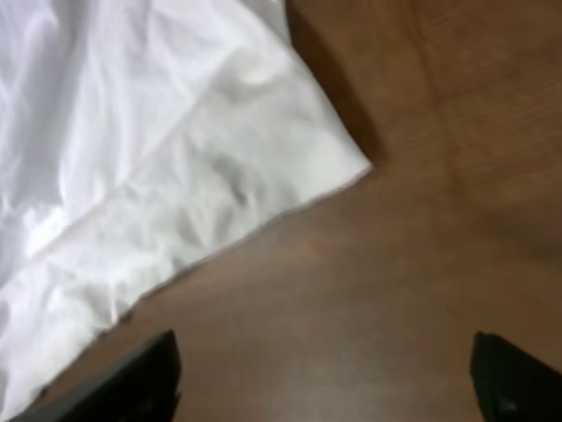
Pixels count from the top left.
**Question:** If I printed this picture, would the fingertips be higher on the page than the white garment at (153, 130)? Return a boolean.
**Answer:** false

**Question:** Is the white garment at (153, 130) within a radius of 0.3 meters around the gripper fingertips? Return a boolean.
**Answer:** true

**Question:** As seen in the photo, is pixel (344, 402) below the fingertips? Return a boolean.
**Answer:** true

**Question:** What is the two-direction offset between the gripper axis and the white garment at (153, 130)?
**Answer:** left: 0.098 meters, up: 0.025 meters

